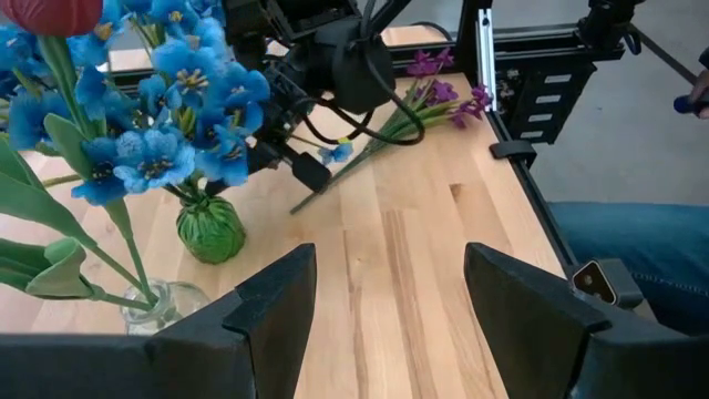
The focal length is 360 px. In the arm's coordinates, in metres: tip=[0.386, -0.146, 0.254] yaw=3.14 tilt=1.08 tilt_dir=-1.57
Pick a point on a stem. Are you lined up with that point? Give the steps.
Stem: at (109, 298)
Spot straight below the gripper: below the image
Error right in the image ~ -0.149 m
Error up in the image ~ 0.034 m
Image right, in the arm's axes = (cos(yaw), sin(yaw)) = (cos(3.14), sin(3.14)) = (-1.000, 0.002)
Image up, in the arm's axes = (-sin(yaw), cos(yaw)) = (-0.002, -1.000)
Move = error right * image right + error up * image up = -0.149 * (-1.000, 0.002) + 0.034 * (-0.002, -1.000) = (0.149, -0.034) m
New position = tip + move = (0.386, -0.146) + (0.149, -0.034) = (0.535, -0.180) m
Length of the move = sqrt(0.149**2 + (-0.034)**2) = 0.153 m
Lined up (within 0.02 m)? 0.153 >= 0.02, so no
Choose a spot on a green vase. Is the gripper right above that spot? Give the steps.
Green vase: at (211, 227)
Spot straight below the gripper: below the image
Error right in the image ~ -0.164 m
Error up in the image ~ 0.172 m
Image right, in the arm's axes = (cos(yaw), sin(yaw)) = (cos(3.14), sin(3.14)) = (-1.000, 0.002)
Image up, in the arm's axes = (-sin(yaw), cos(yaw)) = (-0.002, -1.000)
Move = error right * image right + error up * image up = -0.164 * (-1.000, 0.002) + 0.172 * (-0.002, -1.000) = (0.164, -0.172) m
New position = tip + move = (0.386, -0.146) + (0.164, -0.172) = (0.550, -0.318) m
Length of the move = sqrt(0.164**2 + (-0.172)**2) = 0.238 m
Lined up (within 0.02 m)? 0.238 >= 0.02, so no
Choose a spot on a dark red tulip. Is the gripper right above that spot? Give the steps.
Dark red tulip: at (64, 18)
Spot straight below the gripper: below the image
Error right in the image ~ -0.121 m
Error up in the image ~ 0.084 m
Image right, in the arm's axes = (cos(yaw), sin(yaw)) = (cos(3.14), sin(3.14)) = (-1.000, 0.002)
Image up, in the arm's axes = (-sin(yaw), cos(yaw)) = (-0.002, -1.000)
Move = error right * image right + error up * image up = -0.121 * (-1.000, 0.002) + 0.084 * (-0.002, -1.000) = (0.121, -0.084) m
New position = tip + move = (0.386, -0.146) + (0.121, -0.084) = (0.507, -0.230) m
Length of the move = sqrt(0.121**2 + (-0.084)**2) = 0.147 m
Lined up (within 0.02 m)? 0.147 >= 0.02, so no
